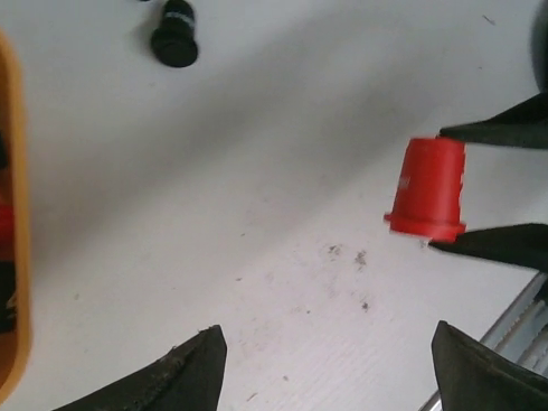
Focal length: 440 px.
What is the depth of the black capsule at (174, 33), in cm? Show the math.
Physical span ≈ 3.0 cm
Endpoints: (152, 33), (194, 33)
Apparent span = 194 - 152 = 42 px
Distance = focal length * physical span / apparent span = 440 * 3.0 / 42 = 31.4 cm
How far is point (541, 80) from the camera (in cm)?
48.3
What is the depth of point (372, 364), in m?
0.381
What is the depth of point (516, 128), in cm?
17.6
